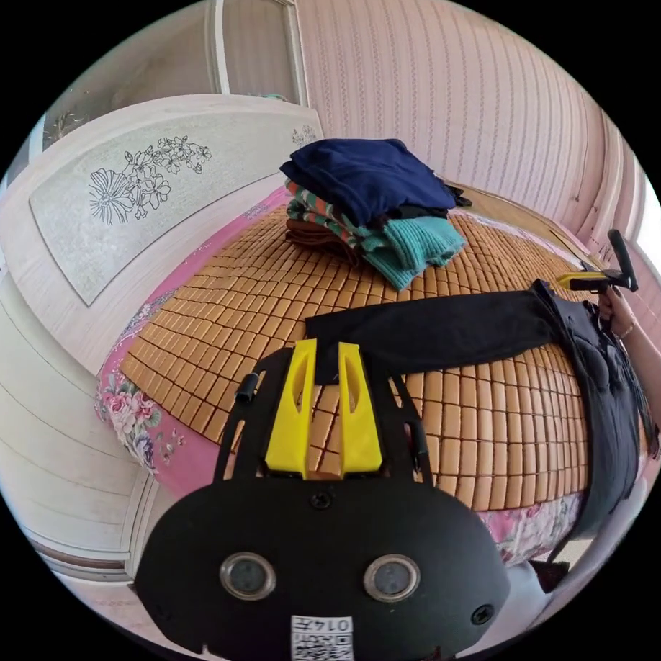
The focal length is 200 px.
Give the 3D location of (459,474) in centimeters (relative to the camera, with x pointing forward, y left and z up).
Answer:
(16.8, -15.0, -16.3)

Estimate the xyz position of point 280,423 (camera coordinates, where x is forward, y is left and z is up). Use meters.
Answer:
(0.071, 0.019, -0.035)

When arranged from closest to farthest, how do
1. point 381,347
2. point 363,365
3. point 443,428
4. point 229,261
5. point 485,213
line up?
point 363,365, point 443,428, point 381,347, point 229,261, point 485,213

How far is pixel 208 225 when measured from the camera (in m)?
0.570

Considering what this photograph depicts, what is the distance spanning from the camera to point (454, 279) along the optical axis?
38.3cm

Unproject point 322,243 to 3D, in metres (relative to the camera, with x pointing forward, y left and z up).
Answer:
(0.417, 0.016, 0.190)

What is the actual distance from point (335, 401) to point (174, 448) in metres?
0.231

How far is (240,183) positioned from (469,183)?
1.847 m

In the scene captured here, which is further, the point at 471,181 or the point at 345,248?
the point at 471,181

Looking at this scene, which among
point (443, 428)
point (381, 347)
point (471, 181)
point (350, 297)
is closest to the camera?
point (443, 428)

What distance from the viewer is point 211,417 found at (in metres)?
0.224

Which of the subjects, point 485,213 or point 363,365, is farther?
point 485,213

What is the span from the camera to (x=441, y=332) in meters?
0.293

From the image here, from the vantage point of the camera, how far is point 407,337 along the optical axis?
292 millimetres

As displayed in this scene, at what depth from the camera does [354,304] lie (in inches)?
13.55

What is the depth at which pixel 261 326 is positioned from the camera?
0.323 meters

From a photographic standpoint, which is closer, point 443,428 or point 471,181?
point 443,428

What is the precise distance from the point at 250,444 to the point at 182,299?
0.469 meters

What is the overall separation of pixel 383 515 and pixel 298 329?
0.289 meters

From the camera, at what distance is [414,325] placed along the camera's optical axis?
1.001 ft

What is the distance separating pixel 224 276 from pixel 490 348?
560mm

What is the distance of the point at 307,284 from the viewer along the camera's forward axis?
1.273ft

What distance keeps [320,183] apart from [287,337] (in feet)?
0.855
